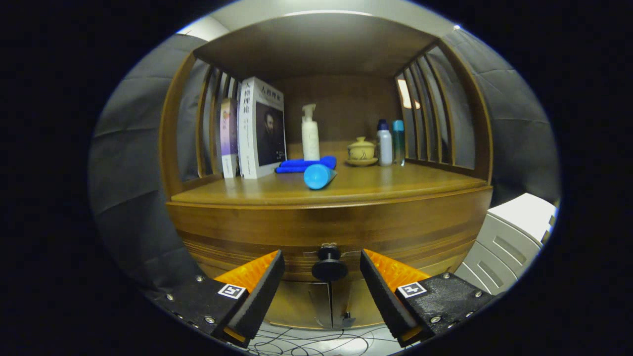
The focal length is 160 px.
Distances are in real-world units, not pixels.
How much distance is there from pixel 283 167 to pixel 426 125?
37.9 cm

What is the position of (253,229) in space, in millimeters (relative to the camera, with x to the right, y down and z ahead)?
(-79, 60, 171)

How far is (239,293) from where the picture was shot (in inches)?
2.41

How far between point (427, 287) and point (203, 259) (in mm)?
301

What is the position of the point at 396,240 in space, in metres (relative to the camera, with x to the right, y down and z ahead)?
(0.089, 0.075, 0.166)

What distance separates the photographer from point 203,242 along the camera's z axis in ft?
0.596

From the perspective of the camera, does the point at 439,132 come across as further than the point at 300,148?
No

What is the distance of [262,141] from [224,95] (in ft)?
0.705

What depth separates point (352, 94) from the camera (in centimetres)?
45.5

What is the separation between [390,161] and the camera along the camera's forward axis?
1.242ft

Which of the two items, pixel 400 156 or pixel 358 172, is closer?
pixel 358 172

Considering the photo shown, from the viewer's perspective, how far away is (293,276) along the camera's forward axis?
18.2 cm

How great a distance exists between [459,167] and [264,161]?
0.413 meters

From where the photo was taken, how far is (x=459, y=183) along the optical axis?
174mm

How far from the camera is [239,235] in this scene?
6.82 inches

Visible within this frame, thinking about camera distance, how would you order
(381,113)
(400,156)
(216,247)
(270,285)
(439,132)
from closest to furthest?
(270,285), (216,247), (439,132), (400,156), (381,113)

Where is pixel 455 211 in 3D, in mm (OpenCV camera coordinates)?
(180, 42, 158)

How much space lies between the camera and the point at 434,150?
31.4 centimetres

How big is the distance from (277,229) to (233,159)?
0.274 m

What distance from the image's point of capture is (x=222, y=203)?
0.576ft

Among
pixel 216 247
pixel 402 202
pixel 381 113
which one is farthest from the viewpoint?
pixel 381 113

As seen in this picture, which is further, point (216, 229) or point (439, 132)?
point (439, 132)

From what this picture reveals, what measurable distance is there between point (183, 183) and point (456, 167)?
1.722ft
